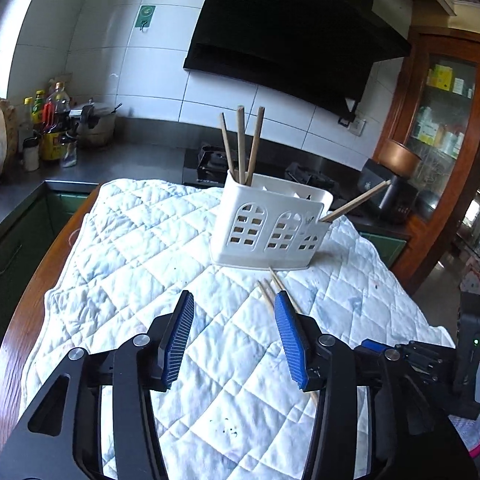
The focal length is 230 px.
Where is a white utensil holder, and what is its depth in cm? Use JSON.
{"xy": [267, 224], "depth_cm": 33.3}
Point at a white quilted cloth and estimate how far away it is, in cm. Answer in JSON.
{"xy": [234, 416], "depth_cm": 18.0}
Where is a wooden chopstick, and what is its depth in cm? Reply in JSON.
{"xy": [347, 207], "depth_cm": 33.3}
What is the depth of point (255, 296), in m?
0.334
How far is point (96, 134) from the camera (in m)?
0.715
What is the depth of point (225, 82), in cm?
86.8
